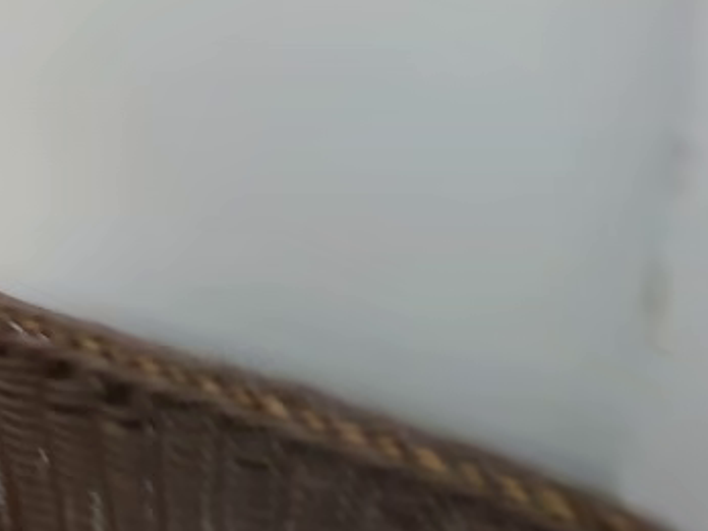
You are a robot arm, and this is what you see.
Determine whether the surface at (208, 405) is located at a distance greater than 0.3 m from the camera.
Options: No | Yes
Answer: Yes
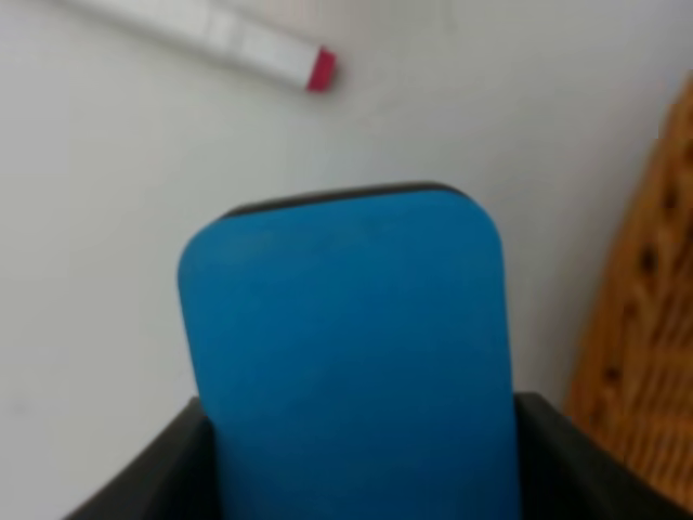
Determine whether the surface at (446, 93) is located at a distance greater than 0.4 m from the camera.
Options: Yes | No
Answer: No
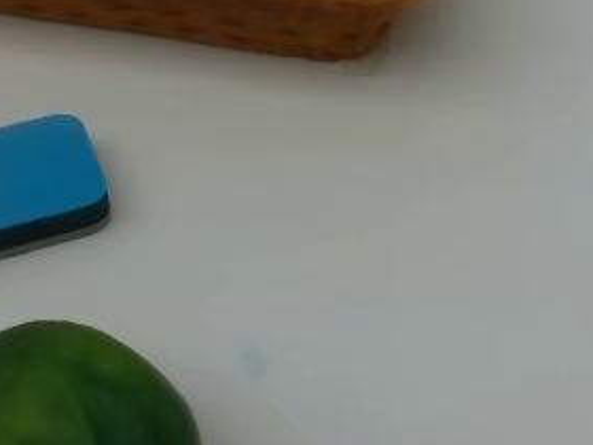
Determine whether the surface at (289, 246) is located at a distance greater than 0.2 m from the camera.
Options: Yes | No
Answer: Yes
